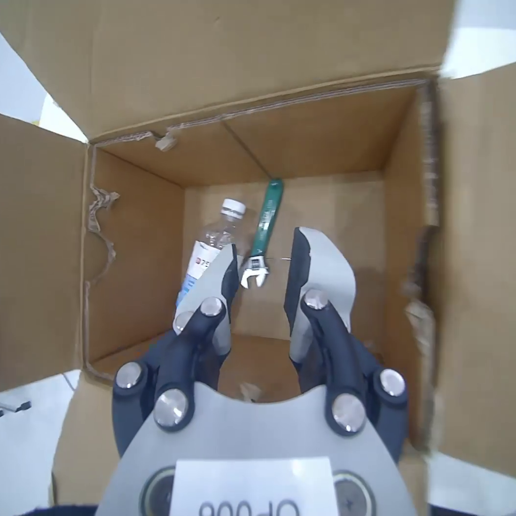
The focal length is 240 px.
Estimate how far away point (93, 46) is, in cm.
15.5
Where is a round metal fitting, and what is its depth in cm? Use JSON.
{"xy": [127, 376], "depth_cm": 6.6}
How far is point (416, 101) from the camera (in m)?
0.15
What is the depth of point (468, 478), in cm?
23.9
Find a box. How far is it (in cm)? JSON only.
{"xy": [448, 192], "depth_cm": 13.1}
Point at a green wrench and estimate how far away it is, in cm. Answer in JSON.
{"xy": [255, 268], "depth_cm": 32.2}
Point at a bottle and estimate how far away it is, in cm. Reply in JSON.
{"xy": [233, 210], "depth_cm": 30.3}
